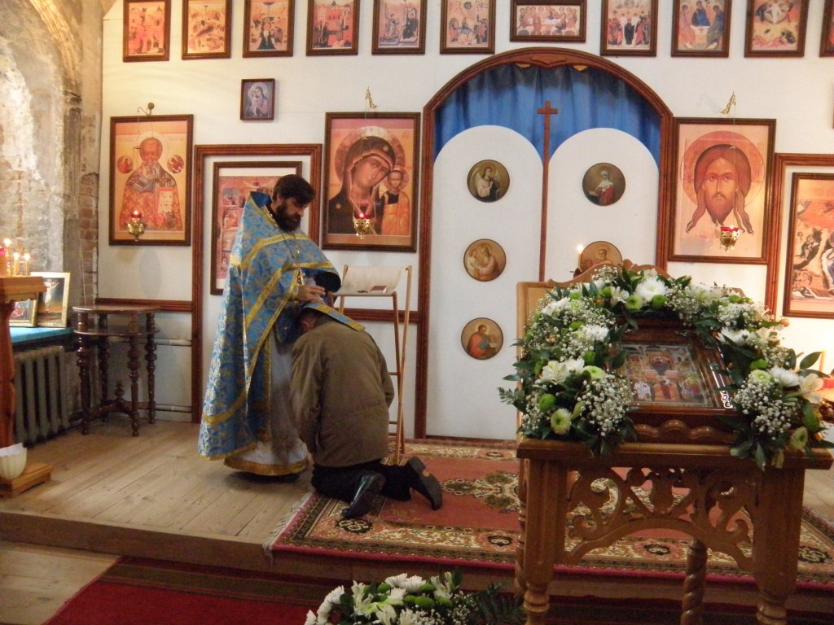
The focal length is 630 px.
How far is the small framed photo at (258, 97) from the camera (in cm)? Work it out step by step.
Edges: (258, 78), (258, 121)
True size ~ 30.9 cm
Size in pixels = 121 - 78 = 43 px
Distance = focal length * true size / size in pixels = 630 * 30.9 / 43 = 452.7 cm
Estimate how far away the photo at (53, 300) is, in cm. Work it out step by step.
Edges: (50, 271), (50, 327)
True size ~ 40.1 cm
Size in pixels = 327 - 271 = 56 px
Distance = focal length * true size / size in pixels = 630 * 40.1 / 56 = 451.1 cm
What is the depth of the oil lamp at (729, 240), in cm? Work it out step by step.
Edges: (728, 226), (728, 251)
True size ~ 16.4 cm
Size in pixels = 251 - 226 = 25 px
Distance = focal length * true size / size in pixels = 630 * 16.4 / 25 = 413.3 cm
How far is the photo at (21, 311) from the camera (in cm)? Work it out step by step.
Edges: (27, 299), (27, 327)
True size ~ 19.7 cm
Size in pixels = 327 - 299 = 28 px
Distance = focal length * true size / size in pixels = 630 * 19.7 / 28 = 443.2 cm
